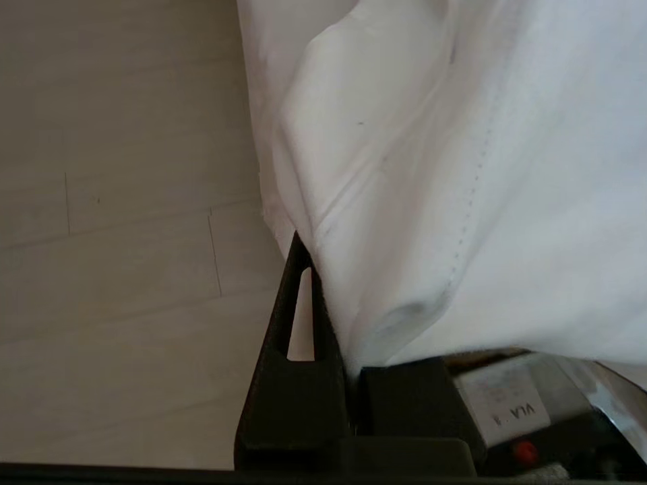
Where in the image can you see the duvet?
(469, 169)

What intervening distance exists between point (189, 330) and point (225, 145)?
424 mm

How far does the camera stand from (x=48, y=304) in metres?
0.843

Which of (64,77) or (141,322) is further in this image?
(64,77)

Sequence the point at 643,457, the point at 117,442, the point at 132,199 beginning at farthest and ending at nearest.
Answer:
the point at 132,199 > the point at 117,442 > the point at 643,457

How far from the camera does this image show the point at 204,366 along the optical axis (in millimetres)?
847

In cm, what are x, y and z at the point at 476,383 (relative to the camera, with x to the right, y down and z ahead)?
(22.2, 20.6, 64.7)

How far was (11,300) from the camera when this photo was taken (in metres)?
0.836

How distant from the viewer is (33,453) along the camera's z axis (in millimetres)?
776

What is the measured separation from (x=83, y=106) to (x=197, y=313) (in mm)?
571

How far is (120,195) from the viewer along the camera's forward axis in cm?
93.5

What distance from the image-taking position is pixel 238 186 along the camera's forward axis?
967mm

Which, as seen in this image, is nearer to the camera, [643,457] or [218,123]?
[643,457]

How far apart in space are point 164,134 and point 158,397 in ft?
1.898

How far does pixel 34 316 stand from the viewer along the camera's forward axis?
2.728ft

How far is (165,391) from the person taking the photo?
32.65 inches

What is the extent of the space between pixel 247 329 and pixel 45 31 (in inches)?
35.80

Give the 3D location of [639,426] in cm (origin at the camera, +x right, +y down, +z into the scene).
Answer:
(43.2, 25.2, 62.1)
